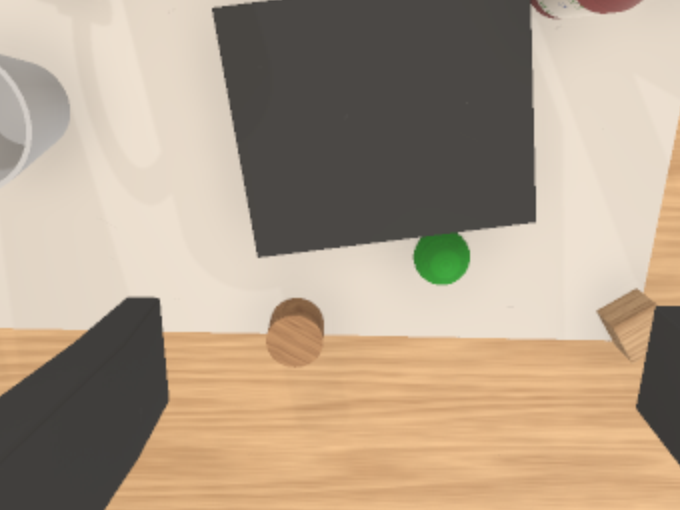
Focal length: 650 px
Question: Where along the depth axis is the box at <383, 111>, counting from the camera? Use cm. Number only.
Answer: 39.7

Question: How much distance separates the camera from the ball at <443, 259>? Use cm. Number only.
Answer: 44.0

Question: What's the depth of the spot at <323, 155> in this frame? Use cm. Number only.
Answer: 40.4

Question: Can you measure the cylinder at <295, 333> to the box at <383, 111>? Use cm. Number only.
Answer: 16.6

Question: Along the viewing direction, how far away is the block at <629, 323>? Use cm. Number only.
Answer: 46.2

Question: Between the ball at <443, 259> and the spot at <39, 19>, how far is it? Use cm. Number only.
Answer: 30.3

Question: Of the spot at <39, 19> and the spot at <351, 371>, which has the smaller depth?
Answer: spot at <39, 19>

